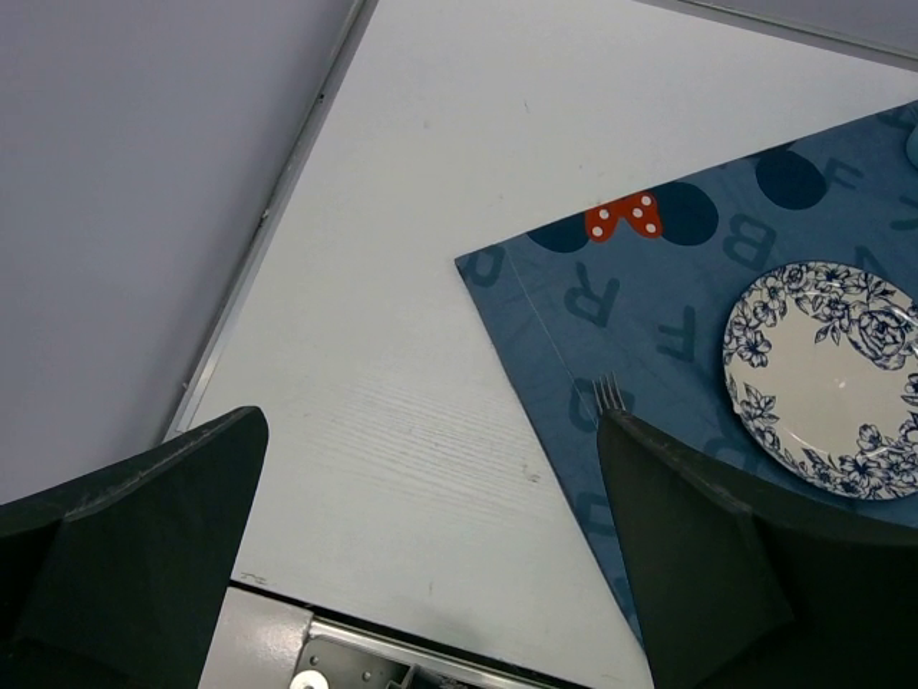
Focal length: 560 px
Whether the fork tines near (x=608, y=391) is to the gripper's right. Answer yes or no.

Yes

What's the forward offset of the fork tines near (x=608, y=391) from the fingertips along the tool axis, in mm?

201 millimeters

